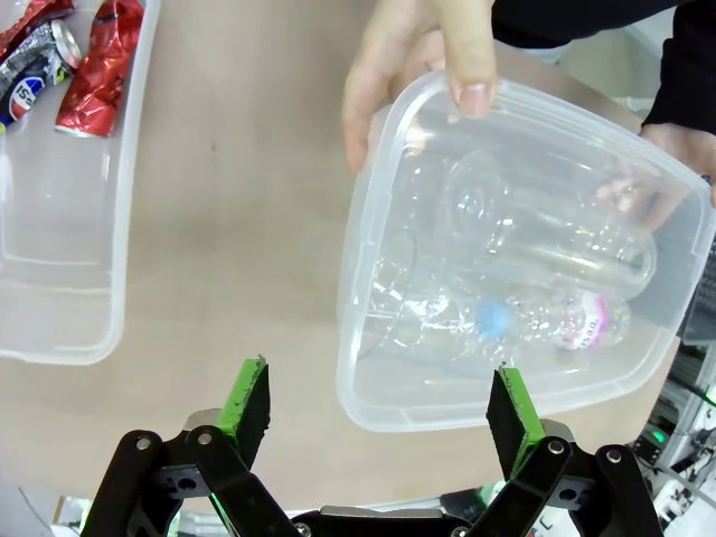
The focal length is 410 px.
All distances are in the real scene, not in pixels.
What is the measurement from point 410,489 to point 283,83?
0.525 metres

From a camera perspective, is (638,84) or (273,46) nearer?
(273,46)

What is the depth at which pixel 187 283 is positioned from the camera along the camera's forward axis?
0.352 metres

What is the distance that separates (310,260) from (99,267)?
203 mm

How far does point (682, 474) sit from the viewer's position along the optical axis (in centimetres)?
123.0

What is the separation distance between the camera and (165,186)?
322 mm

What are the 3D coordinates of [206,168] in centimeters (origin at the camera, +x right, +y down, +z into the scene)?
(-13.3, -9.2, 32.9)

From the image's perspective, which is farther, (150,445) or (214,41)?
(214,41)

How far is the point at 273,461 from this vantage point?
43.4 cm

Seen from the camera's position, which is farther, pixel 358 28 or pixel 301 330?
pixel 301 330

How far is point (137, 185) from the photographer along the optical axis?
1.031 feet

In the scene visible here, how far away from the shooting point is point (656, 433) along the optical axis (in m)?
1.368

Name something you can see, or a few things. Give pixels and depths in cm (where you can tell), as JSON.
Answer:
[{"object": "cans", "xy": [68, 56], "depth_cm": 23.3}, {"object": "bottles", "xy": [526, 256]}]

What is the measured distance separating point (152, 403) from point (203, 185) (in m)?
0.231

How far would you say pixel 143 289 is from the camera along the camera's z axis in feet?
1.117

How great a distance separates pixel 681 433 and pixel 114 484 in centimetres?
190.6

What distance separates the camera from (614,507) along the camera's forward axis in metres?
0.070

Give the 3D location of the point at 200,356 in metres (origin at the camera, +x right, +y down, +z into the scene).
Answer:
(-0.156, 0.081, 0.375)
